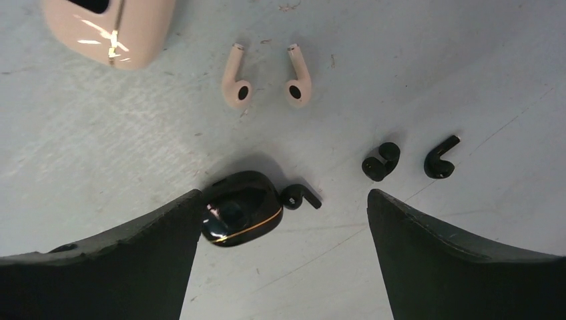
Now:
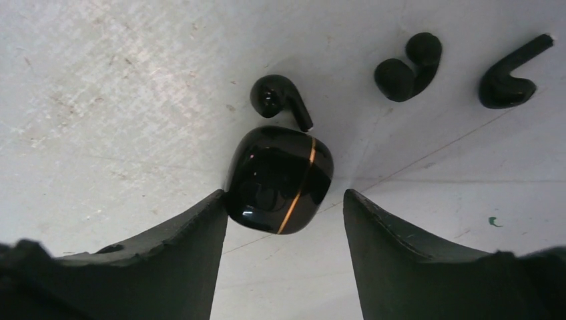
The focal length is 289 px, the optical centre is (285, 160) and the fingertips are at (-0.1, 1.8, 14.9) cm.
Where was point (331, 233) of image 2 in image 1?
[338, 262]
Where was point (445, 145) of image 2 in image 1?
[409, 197]
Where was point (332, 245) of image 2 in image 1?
[339, 271]
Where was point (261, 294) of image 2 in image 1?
[287, 315]
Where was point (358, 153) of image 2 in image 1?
[353, 209]
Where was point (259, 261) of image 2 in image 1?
[286, 290]
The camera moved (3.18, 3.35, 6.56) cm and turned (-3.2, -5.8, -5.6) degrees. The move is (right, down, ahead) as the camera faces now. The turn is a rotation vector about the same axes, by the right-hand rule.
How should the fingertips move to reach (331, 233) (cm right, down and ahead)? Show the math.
In image 1: (338, 262)
Lens distortion: small
With the camera's turn undone = (338, 262) rotated by (3.2, 5.8, 5.6) degrees = (358, 252)
Disparity in x = 358 − 331 = 27 px
Pixels from centre = 358 − 285 = 73 px
Depth = (focal length × move right − pixels from centre × move ahead) ÷ disparity = (289 × 3.18 − 73 × 6.56) ÷ 27 = (919.02 − 478.88) ÷ 27 = 440.14 ÷ 27 = 16.3 cm
Right of the camera = (x − centre x) × depth ÷ focal length = (331 − 285) × 16.3 ÷ 289 = 2.6 cm
Down from the camera = (y − centre y) × depth ÷ focal length = (233 − 160) × 16.3 ÷ 289 = 4.1 cm
Offset = (right, down, depth) − fingertips = (2.6, 4.1, 16.3) − (-0.1, 1.8, 14.9) = (2.7, 2.3, 1.4) cm
Would closing now pinch that exact spot? no
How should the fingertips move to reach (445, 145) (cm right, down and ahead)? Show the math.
In image 1: (409, 197)
Lens distortion: small
With the camera's turn undone = (409, 197) rotated by (3.2, 5.8, 5.6) degrees = (441, 196)
Disparity in y = 196 − 145 = 51 px
Pixels from centre = 196 − 160 = 36 px
Depth = (focal length × move down − pixels from centre × move ahead) ÷ disparity = (289 × 3.35 − 36 × 6.56) ÷ 51 = (968.15 − 236.16) ÷ 51 = 731.99 ÷ 51 = 14.4 cm
Right of the camera = (x − centre x) × depth ÷ focal length = (445 − 285) × 14.4 ÷ 289 = 8.0 cm
Down from the camera = (y − centre y) × depth ÷ focal length = (145 − 160) × 14.4 ÷ 289 = -0.7 cm
Offset = (right, down, depth) − fingertips = (8.0, -0.7, 14.4) − (-0.1, 1.8, 14.9) = (8.1, -2.5, -0.5) cm
Would closing now pinch that exact spot? no
